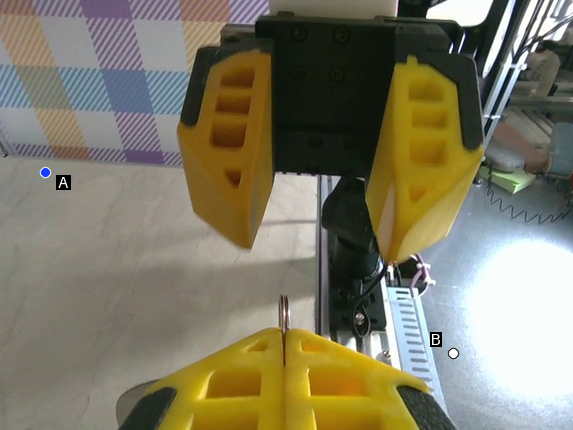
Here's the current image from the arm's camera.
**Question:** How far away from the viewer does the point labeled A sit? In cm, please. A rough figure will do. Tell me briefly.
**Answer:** Roughly 69 centimetres.

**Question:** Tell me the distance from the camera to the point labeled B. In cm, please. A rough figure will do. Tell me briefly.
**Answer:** I'd estimate 41 centimetres.

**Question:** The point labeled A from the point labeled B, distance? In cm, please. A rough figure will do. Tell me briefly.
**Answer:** Looks like 77 centimetres.

